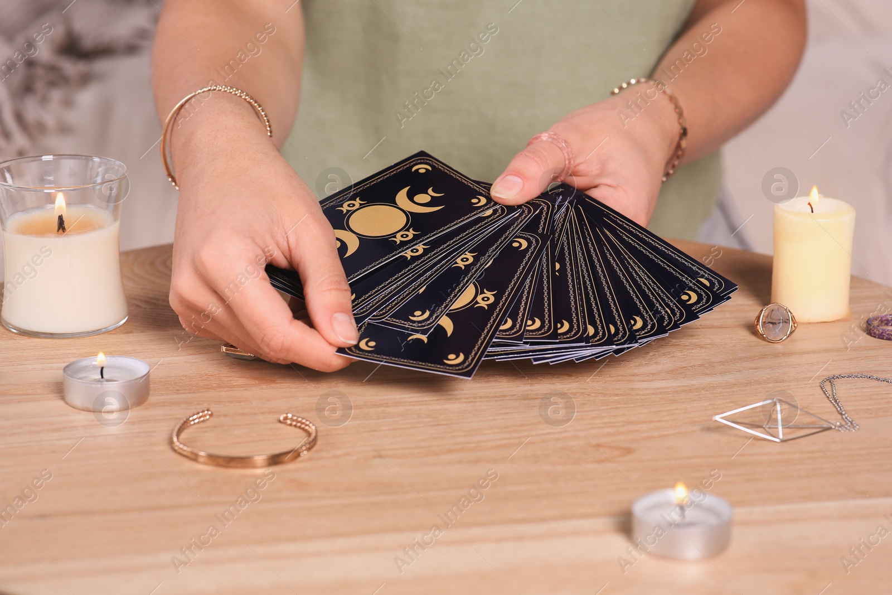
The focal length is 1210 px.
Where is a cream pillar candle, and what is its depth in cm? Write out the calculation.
Pixel: (813, 257)
Edges: (813, 321), (814, 187)
Size in pixels = √((814 - 813)² + (321 - 187)²) = 134 px
Actual size ≈ 7.2 cm
Distance from the camera = focal length · actual size / size in pixels = 1210 · 7.2 / 134 = 65.0 cm
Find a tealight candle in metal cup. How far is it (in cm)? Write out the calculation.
Pixel: (682, 523)
Edges: (631, 520), (730, 526)
Size in pixels = √((730 - 631)² + (526 - 520)²) = 99 px
Actual size ≈ 3.7 cm
Distance from the camera = focal length · actual size / size in pixels = 1210 · 3.7 / 99 = 45.2 cm
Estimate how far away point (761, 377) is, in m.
0.59
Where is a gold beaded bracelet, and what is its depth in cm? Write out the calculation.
Pixel: (190, 98)
Edges: (161, 144), (250, 95)
Size in pixels = √((250 - 161)² + (144 - 95)²) = 102 px
Actual size ≈ 5.7 cm
Distance from the camera = focal length · actual size / size in pixels = 1210 · 5.7 / 102 = 67.6 cm
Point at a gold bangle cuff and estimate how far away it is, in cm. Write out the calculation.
Pixel: (249, 458)
Edges: (172, 445), (315, 443)
Size in pixels = √((315 - 172)² + (445 - 443)²) = 143 px
Actual size ≈ 6.0 cm
Distance from the camera = focal length · actual size / size in pixels = 1210 · 6.0 / 143 = 50.8 cm
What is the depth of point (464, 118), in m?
0.89
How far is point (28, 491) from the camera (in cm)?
49.0
